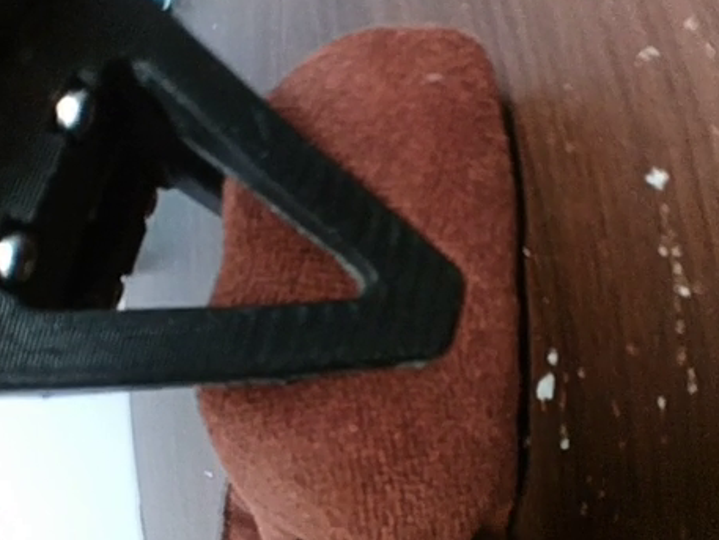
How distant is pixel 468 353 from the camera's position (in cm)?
8.1

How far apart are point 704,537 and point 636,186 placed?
60 millimetres

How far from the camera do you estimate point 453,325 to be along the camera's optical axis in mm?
81

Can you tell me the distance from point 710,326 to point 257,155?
7.4cm

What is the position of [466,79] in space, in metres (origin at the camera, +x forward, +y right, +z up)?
(0.093, 0.020, 0.036)

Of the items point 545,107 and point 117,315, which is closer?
point 117,315

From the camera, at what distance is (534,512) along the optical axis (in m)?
0.095

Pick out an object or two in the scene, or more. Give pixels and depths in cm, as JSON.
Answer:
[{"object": "thick rolled bulge", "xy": [370, 460], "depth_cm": 7.1}]

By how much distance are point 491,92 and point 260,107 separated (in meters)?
0.048

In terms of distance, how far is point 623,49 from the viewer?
8.3 cm

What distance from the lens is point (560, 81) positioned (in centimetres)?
9.5

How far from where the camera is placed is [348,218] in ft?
0.257

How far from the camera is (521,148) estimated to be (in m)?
0.103

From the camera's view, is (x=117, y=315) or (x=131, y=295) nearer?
(x=117, y=315)

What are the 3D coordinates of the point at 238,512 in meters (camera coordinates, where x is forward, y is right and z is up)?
(0.108, -0.027, -0.054)

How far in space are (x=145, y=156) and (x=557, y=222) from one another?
8.1cm

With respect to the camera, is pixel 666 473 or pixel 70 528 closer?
pixel 666 473

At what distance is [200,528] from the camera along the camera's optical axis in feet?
0.949
